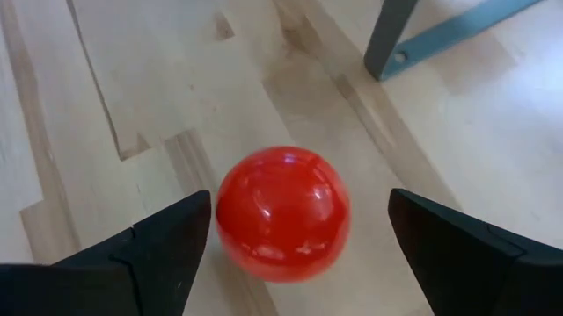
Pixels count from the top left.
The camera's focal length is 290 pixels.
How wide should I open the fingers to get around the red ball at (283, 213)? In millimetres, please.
50mm

